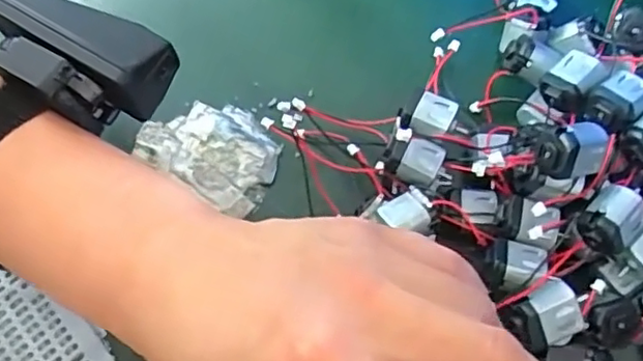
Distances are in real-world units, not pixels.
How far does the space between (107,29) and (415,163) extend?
129mm

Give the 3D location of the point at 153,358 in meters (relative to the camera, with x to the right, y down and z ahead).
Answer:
(-0.050, 0.053, 0.193)

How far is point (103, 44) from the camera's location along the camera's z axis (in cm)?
23.1

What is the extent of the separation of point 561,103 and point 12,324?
0.245 m

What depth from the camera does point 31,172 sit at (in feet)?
0.721

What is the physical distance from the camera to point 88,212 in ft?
0.691

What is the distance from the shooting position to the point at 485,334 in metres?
0.171

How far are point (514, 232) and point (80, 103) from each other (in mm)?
170

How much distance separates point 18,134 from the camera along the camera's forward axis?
0.729 ft

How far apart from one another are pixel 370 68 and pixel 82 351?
0.227m

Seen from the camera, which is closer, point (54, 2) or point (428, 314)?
point (428, 314)

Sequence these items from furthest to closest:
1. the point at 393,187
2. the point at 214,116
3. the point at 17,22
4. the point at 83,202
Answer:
the point at 214,116
the point at 393,187
the point at 17,22
the point at 83,202

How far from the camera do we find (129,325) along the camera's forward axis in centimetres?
19.7

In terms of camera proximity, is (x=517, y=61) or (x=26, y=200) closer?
(x=26, y=200)

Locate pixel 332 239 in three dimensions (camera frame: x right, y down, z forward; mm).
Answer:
(4, 18, 200)

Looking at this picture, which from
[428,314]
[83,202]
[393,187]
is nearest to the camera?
[428,314]

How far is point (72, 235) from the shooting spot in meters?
0.208

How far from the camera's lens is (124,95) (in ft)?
0.770

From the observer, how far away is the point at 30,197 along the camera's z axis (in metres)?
0.216

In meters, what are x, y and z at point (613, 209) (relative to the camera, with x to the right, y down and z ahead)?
(0.107, 0.010, 0.237)

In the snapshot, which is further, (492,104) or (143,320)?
(492,104)

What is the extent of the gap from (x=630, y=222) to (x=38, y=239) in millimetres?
208

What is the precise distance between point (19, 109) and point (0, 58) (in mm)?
21
